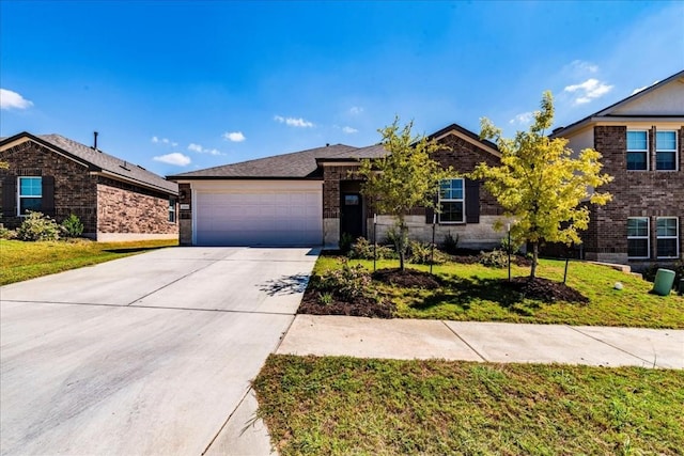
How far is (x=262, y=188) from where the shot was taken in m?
14.4

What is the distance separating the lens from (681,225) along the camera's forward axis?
1237 centimetres

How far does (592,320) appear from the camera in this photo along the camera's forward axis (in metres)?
5.86

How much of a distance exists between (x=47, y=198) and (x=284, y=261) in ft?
41.9

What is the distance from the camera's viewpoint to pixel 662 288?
768 cm

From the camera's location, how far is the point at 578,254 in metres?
12.9

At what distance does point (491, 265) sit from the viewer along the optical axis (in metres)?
10.2

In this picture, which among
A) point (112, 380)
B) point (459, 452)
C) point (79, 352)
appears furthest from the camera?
point (79, 352)

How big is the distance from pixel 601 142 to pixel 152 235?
2336 cm

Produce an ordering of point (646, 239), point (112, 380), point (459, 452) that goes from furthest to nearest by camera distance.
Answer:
1. point (646, 239)
2. point (112, 380)
3. point (459, 452)

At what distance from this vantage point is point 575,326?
562 centimetres

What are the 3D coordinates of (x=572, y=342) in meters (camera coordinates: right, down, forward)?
(3.59, 1.78, 4.78)

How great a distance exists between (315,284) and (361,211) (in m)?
7.52

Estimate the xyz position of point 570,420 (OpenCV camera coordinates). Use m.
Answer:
(2.09, 1.77, 2.82)

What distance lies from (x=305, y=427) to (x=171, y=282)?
632 cm

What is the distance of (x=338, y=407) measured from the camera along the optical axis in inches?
113

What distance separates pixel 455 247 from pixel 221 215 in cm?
1064

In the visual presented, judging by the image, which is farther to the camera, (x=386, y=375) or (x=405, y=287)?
(x=405, y=287)

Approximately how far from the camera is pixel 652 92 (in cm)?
1262

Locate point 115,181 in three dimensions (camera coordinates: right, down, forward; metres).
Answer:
(-11.73, -2.44, 15.93)

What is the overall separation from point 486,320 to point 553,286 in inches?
111

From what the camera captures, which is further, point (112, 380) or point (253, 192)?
point (253, 192)

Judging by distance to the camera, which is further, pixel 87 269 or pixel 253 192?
pixel 253 192
